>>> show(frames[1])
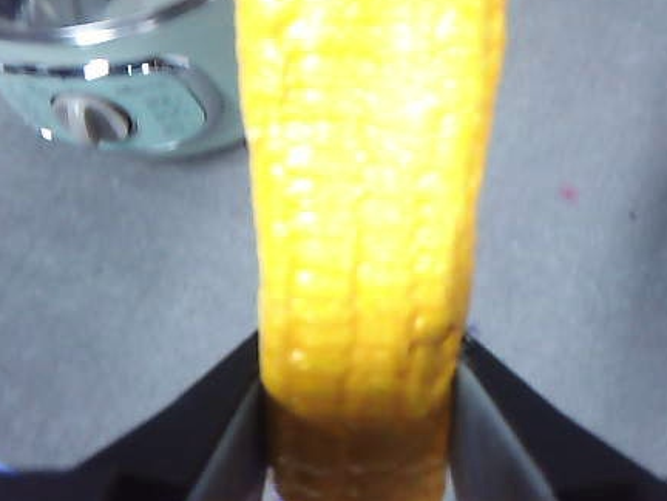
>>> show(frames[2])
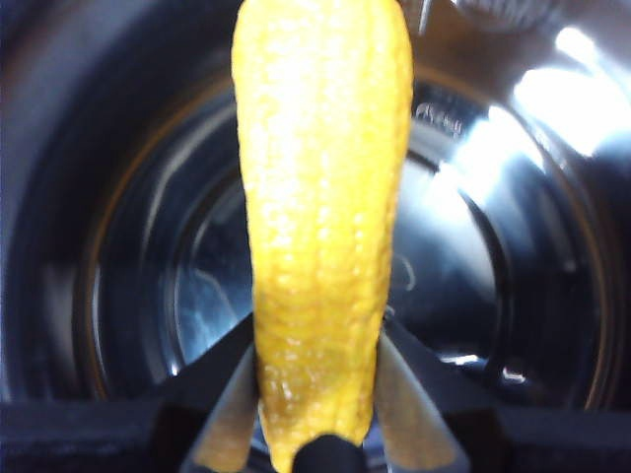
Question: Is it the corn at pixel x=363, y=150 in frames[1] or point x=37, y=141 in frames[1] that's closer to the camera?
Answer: the corn at pixel x=363, y=150 in frames[1]

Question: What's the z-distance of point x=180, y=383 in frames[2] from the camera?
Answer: 87 mm

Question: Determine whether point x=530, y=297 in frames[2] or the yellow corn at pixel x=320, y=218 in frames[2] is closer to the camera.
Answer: the yellow corn at pixel x=320, y=218 in frames[2]

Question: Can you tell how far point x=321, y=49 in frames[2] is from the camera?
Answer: 90 mm

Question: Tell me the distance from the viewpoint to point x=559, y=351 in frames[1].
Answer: 374 mm

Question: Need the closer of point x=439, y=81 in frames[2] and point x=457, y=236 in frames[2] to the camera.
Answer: point x=439, y=81 in frames[2]

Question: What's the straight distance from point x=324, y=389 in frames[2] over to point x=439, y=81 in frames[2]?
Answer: 103 mm

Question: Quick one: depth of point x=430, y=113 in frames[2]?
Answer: 155 mm

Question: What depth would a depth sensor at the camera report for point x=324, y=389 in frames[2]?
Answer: 109 mm

